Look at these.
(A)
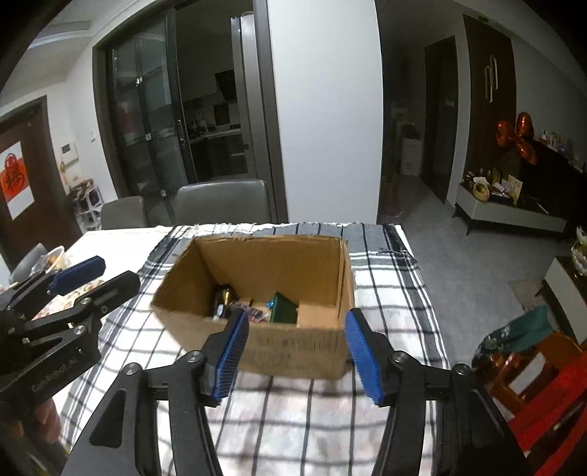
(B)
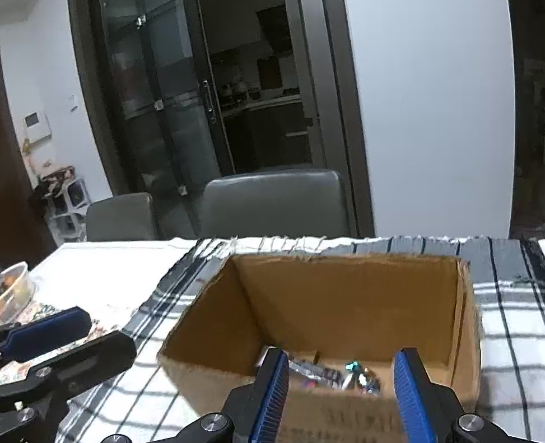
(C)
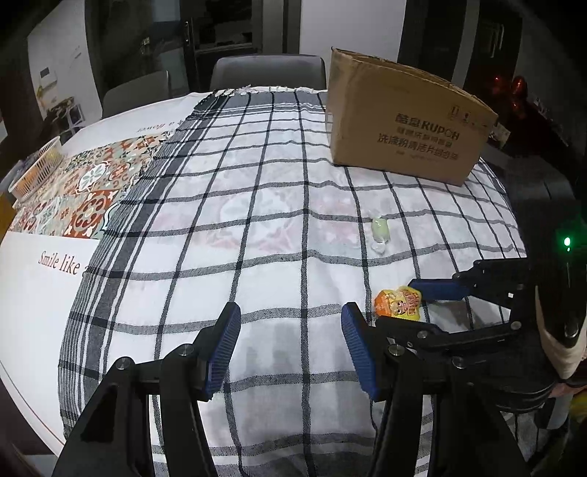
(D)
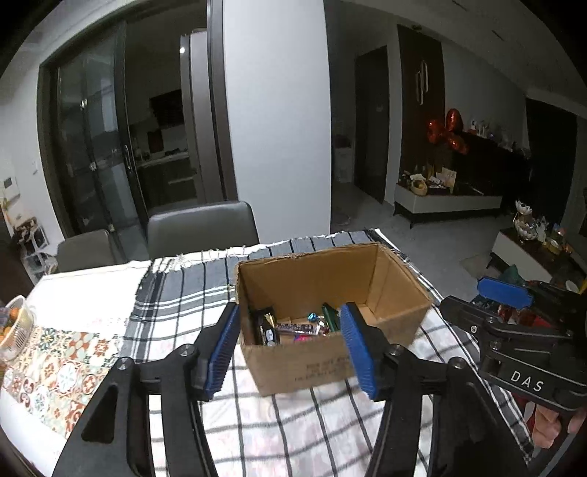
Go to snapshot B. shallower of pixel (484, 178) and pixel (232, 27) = Pixel (484, 178)
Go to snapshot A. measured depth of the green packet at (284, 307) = 35.5 centimeters
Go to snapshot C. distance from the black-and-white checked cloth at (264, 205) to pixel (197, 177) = 11.1 centimeters
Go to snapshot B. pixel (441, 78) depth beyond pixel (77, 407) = 65.7 centimeters
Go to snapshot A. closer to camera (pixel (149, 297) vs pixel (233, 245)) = Pixel (233, 245)
